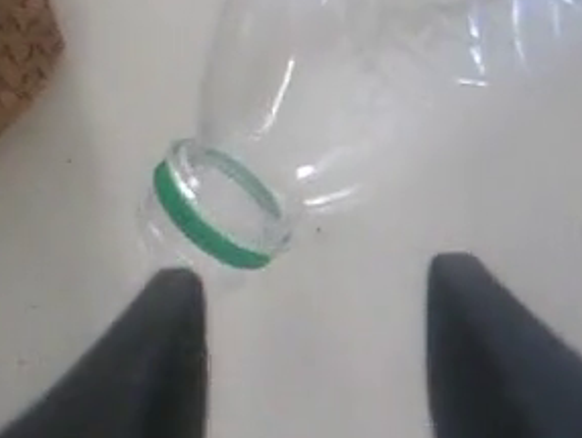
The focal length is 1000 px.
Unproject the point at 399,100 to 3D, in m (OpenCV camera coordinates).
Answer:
(0.025, -0.027, 0.231)

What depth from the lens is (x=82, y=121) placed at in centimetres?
26.7

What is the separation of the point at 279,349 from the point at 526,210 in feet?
0.24

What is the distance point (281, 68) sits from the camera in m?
0.24

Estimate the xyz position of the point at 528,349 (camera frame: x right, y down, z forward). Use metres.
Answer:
(0.022, 0.012, 0.094)

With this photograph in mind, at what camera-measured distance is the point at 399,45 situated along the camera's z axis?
0.23 metres

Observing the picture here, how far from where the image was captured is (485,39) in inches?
8.66

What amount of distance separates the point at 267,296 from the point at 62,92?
0.256 feet

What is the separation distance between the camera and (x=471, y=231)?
9.07 inches

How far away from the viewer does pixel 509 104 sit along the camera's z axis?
0.22 metres

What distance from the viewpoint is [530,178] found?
0.22 meters

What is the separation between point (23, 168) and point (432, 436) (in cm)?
13.1

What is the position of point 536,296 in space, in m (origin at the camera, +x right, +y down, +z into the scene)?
(0.055, 0.017, 0.228)

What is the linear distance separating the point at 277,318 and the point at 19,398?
8.8cm

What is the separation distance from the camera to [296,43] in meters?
0.24

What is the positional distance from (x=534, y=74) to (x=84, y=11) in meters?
0.12

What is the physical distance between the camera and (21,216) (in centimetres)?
28.2

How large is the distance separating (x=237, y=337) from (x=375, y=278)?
0.04 meters
